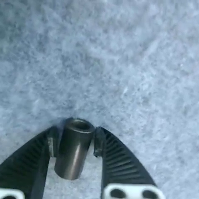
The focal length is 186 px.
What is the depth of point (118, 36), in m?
0.105
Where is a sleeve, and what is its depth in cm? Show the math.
Position in the image: (72, 154)
Endpoints: (67, 179), (81, 118)
Apparent span = √((81 - 67)² + (179 - 118)²) = 63 px
True span ≈ 3.9 cm
Depth = focal length × true span / apparent span = 186 × 3.9 / 63 = 11.5 cm
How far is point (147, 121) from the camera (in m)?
0.123
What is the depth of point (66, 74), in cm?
11.1
